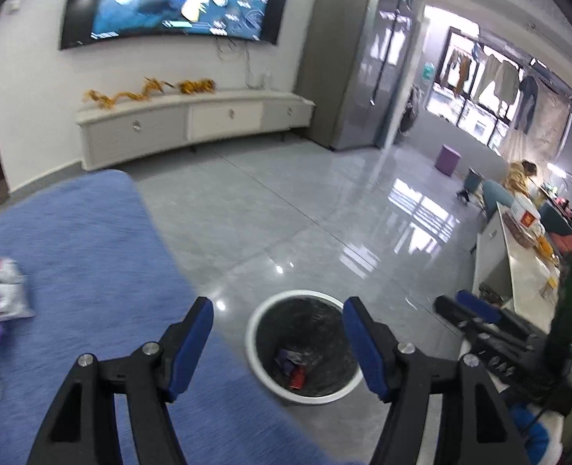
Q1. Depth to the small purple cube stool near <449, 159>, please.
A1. 261 centimetres

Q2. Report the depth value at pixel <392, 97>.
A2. 221 centimetres

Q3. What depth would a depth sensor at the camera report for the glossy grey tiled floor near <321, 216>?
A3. 124 centimetres

